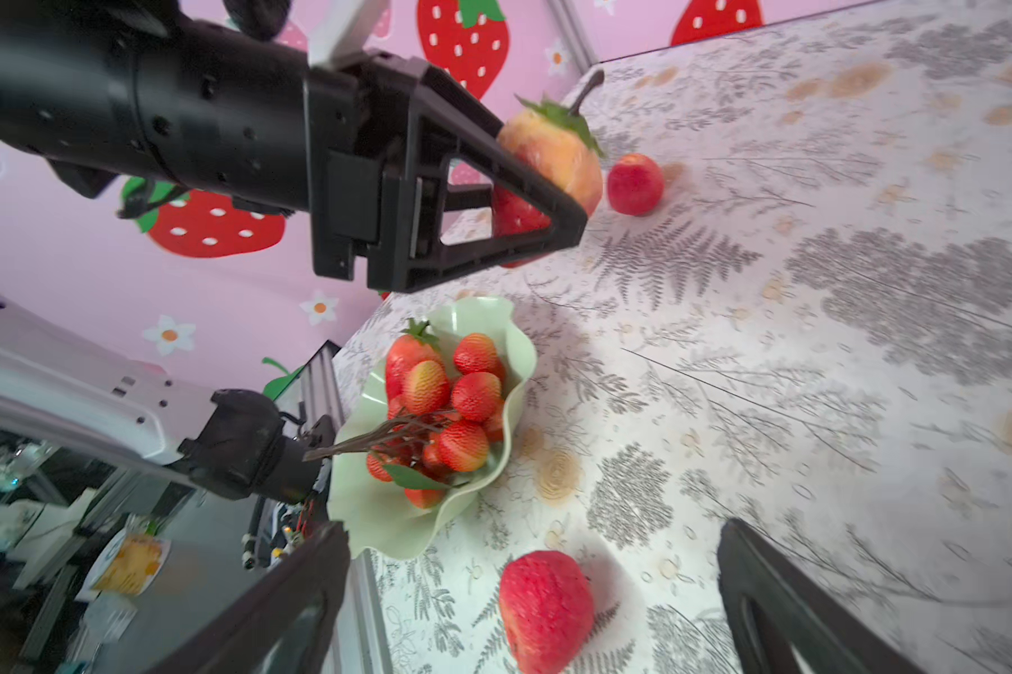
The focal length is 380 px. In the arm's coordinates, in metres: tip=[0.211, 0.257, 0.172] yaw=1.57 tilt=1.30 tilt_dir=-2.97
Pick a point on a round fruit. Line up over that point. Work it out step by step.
Round fruit: at (635, 178)
Where the gripper would land: (697, 634)
Gap right in the picture: about 0.055 m (measured parallel to the ground, though from here the point appears left of the landing spot)
Gap up in the picture: about 0.325 m
Picture right, in the arm's axes = (cos(yaw), sin(yaw)) = (cos(1.57), sin(1.57)) = (0.001, 1.000)
Picture up, in the arm's axes = (-sin(yaw), cos(yaw)) = (-1.000, 0.001)
Move = gap right * picture right + gap up * picture up = 0.055 * (0.001, 1.000) + 0.325 * (-1.000, 0.001) = (-0.325, 0.055) m
Target = tip + move = (0.211, 0.257) + (-0.325, 0.055) = (-0.114, 0.312) m
Length of the move = sqrt((-0.325)^2 + 0.055^2) = 0.330 m
Lined up already (within 0.02 m)? 0.330 >= 0.02, so no
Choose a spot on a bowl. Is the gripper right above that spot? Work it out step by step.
Bowl: at (388, 525)
Where the gripper would land: (697, 634)
Gap right in the picture: about -0.206 m
Gap up in the picture: about 0.075 m
Picture right, in the arm's axes = (cos(yaw), sin(yaw)) = (cos(1.57), sin(1.57)) = (0.001, 1.000)
Picture up, in the arm's axes = (-sin(yaw), cos(yaw)) = (-1.000, 0.001)
Move = gap right * picture right + gap up * picture up = -0.206 * (0.001, 1.000) + 0.075 * (-1.000, 0.001) = (-0.075, -0.206) m
Target = tip + move = (0.211, 0.257) + (-0.075, -0.206) = (0.136, 0.051) m
Length of the move = sqrt((-0.075)^2 + (-0.206)^2) = 0.219 m
Lined up (within 0.02 m)? 0.219 >= 0.02, so no
